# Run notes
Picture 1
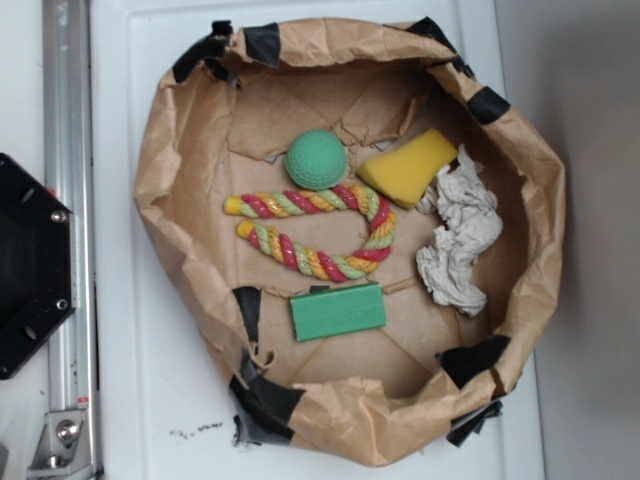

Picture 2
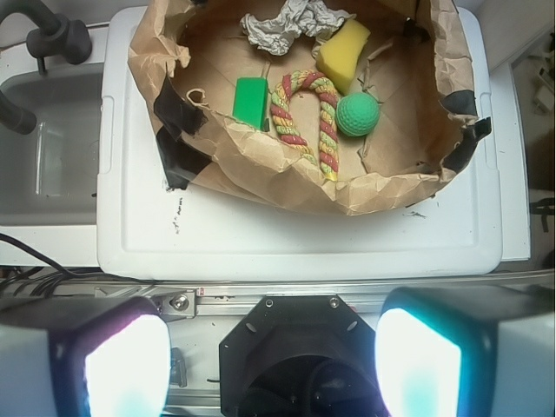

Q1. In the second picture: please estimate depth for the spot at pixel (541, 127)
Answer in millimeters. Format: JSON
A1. {"answer_mm": 272}

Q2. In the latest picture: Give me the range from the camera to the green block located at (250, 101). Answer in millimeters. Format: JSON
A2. {"answer_mm": 274}

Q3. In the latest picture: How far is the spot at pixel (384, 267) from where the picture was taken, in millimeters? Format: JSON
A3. {"answer_mm": 271}

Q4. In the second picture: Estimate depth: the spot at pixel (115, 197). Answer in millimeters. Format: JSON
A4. {"answer_mm": 290}

